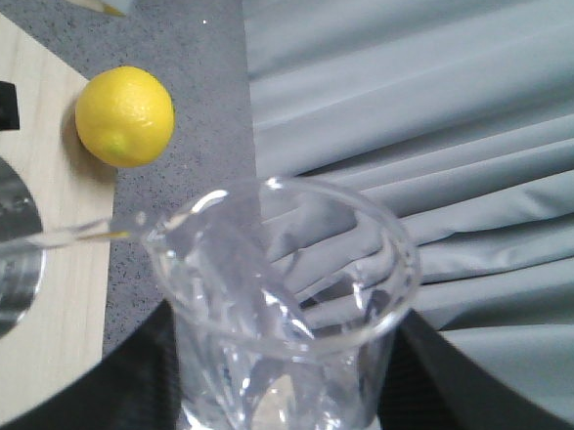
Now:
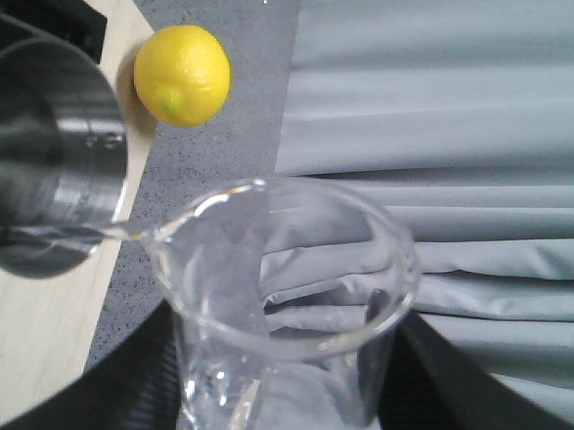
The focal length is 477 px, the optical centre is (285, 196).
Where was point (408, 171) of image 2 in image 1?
[385, 149]
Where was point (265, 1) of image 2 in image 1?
[204, 21]
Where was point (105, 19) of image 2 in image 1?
[11, 85]
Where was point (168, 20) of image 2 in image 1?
[105, 65]
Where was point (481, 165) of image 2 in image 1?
[454, 125]
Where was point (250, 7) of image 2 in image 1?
[190, 31]
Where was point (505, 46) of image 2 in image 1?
[448, 3]
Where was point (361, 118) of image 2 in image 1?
[327, 109]
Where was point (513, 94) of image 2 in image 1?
[468, 47]
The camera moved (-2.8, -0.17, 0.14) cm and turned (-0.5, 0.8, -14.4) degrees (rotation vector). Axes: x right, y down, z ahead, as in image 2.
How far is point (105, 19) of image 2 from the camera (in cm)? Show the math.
Match in image 1: (11, 85)
Lens distortion: small
Without the rotation = (11, 85) rotated by (0.5, -0.8, 14.4) degrees = (39, 14)
Disparity in x = 39 − 105 = -66 px
Pixels from centre = 39 − 285 = -246 px
Depth = (focal length × move right − pixels from centre × move ahead) / disparity = (477 × (-2.8) − (-246) × 0.14) / (-66) = (-1335.6 − (-34.44)) / (-66) = -1301.16 / (-66) = 19.7 cm
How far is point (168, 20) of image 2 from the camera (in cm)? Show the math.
Match in image 1: (105, 65)
Lens distortion: small
Without the rotation = (105, 65) rotated by (0.5, -0.8, 14.4) degrees = (136, 18)
Disparity in x = 136 − 168 = -32 px
Pixels from centre = 136 − 285 = -149 px
Depth = (focal length × move right − pixels from centre × move ahead) / disparity = (477 × (-2.8) − (-149) × 0.14) / (-32) = (-1335.6 − (-20.86)) / (-32) = -1314.74 / (-32) = 41.1 cm
